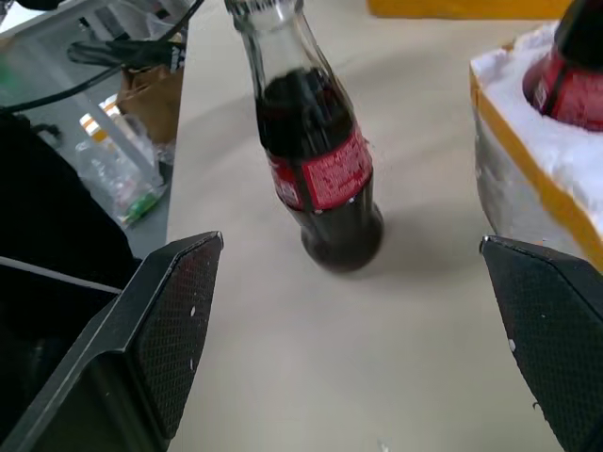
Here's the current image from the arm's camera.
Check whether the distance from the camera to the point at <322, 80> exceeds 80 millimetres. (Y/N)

Y

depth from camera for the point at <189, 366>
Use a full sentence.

The camera sees the point at <189, 366> at a depth of 75 millimetres.

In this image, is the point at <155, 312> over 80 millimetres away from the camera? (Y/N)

N

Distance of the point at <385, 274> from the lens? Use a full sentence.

Relative to the camera, the point at <385, 274> sits at a depth of 242 millimetres.

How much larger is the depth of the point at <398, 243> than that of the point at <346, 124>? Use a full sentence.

How much farther the point at <398, 243> is than the point at <346, 124> from the camera: 77 millimetres.

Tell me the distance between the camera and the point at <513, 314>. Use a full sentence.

The picture puts the point at <513, 314> at a depth of 87 millimetres.

